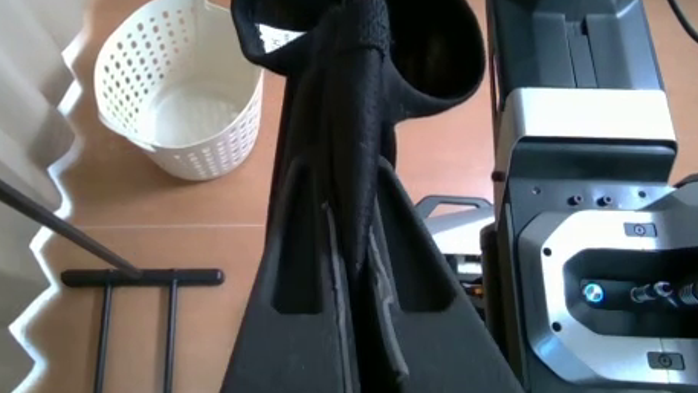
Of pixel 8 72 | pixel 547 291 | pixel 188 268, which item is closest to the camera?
pixel 547 291

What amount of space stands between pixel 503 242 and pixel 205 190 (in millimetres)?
993

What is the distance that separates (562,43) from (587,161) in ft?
0.382

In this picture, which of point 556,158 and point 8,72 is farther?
point 8,72

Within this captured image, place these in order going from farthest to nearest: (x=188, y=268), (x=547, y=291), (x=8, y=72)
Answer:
1. (x=188, y=268)
2. (x=8, y=72)
3. (x=547, y=291)

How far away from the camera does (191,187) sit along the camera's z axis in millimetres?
1308

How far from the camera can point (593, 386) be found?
16.34 inches

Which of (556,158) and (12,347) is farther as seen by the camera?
(12,347)

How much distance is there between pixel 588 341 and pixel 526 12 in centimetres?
30.8

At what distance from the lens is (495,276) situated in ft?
1.641

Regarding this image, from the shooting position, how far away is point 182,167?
1177 mm

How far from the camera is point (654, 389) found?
0.415 meters

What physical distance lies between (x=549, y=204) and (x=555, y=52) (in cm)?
14.5

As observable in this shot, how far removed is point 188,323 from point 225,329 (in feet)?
0.303

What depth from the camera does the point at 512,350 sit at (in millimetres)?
436

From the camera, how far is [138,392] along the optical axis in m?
1.130

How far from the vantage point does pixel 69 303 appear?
46.36 inches

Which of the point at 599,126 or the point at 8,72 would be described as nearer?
the point at 599,126

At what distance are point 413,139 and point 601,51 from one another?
0.934 metres

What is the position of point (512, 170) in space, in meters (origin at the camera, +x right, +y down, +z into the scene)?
(0.149, -0.025, 0.472)

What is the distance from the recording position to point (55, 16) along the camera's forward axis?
1.228 meters

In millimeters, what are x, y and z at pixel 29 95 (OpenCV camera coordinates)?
(-725, -229, 1044)

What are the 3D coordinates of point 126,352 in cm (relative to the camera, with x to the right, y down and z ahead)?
(-54.4, 37.9, 115.6)
